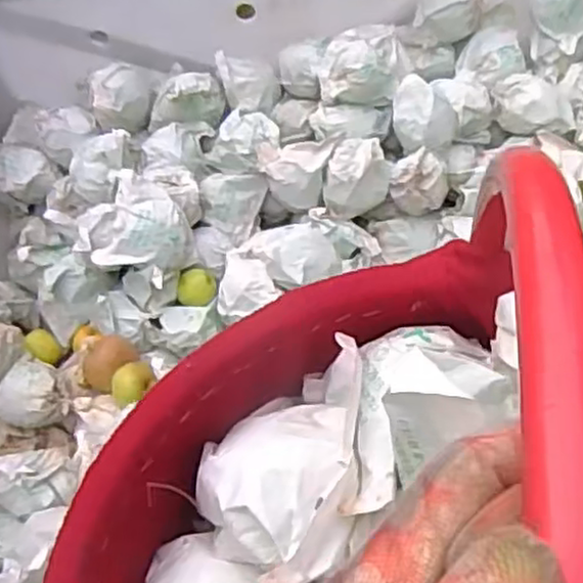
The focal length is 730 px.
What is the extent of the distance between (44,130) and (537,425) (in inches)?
42.75

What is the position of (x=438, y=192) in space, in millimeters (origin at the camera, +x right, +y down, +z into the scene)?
(211, -141, 1051)

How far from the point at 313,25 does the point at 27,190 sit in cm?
52.4

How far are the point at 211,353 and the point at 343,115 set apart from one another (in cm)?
76.7

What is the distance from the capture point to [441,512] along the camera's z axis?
6.02 inches

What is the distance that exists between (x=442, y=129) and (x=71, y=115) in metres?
0.551

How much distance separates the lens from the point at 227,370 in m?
0.401

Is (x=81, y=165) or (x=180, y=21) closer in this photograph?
(x=81, y=165)

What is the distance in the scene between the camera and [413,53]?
1127mm

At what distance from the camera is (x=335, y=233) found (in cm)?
102.2

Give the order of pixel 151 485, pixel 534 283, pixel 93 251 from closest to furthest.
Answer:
pixel 534 283
pixel 151 485
pixel 93 251

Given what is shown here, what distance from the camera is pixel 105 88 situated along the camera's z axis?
3.559 ft

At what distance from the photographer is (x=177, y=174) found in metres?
1.022

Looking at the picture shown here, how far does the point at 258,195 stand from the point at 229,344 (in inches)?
28.38

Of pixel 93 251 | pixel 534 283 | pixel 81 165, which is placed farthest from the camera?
pixel 81 165

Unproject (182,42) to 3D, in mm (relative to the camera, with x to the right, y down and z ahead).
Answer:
(-176, -403, 1212)

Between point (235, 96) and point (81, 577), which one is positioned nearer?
point (81, 577)

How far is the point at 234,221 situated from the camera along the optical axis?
3.510 ft

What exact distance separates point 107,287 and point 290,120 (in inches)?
14.77

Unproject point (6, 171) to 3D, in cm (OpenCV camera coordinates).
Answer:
(-42.5, -17.8, 110.7)

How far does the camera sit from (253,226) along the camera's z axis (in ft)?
3.609

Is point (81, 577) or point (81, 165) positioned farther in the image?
point (81, 165)

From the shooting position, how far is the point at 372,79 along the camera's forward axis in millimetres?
1072
